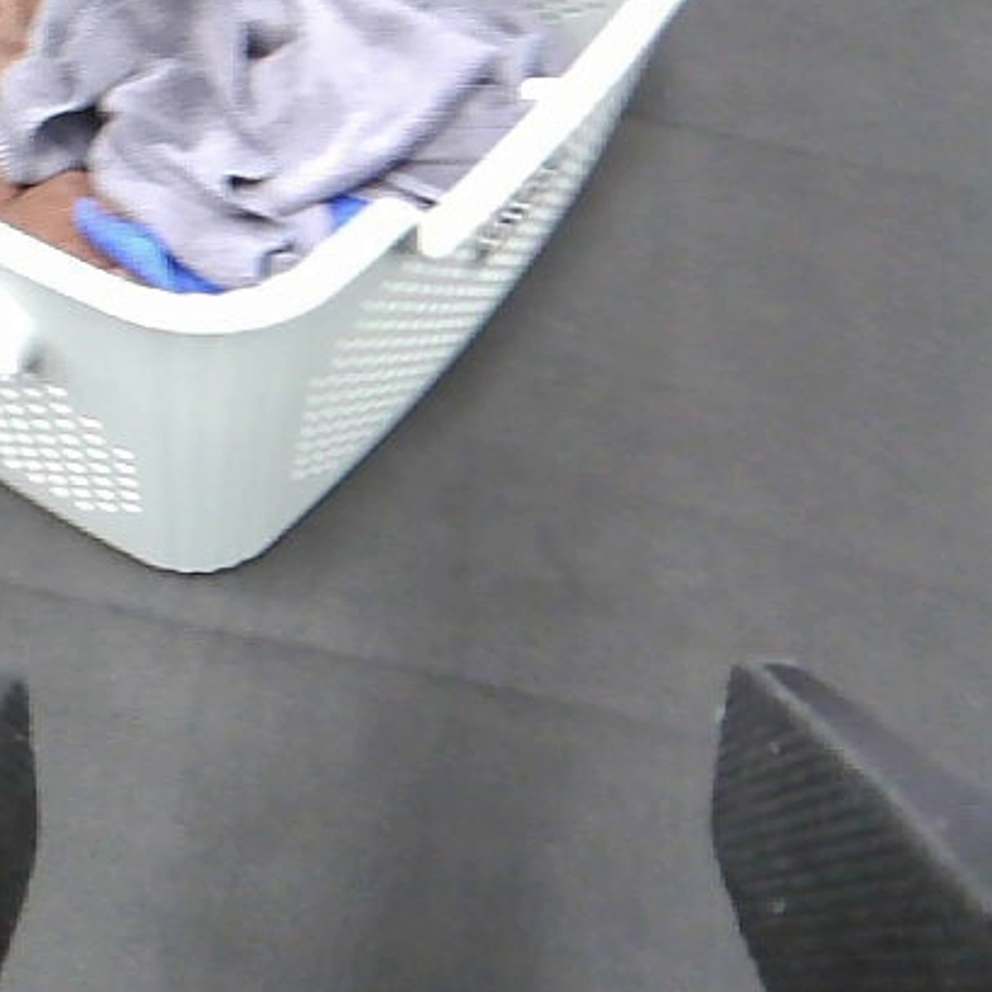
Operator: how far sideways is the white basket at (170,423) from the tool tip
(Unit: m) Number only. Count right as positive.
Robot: -0.055
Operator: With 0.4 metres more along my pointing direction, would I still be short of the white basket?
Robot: No
